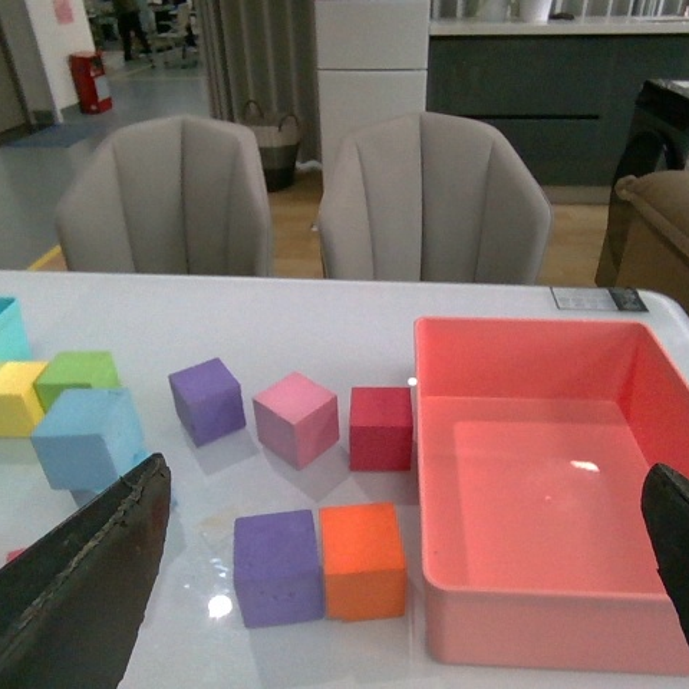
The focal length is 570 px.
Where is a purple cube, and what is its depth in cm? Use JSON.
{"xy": [276, 564], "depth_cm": 40.5}
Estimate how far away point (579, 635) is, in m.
0.369
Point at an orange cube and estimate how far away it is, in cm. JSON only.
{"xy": [362, 556], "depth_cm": 41.0}
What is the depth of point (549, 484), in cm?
54.7
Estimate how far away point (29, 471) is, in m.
0.565
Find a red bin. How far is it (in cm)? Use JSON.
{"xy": [551, 632], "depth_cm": 37.0}
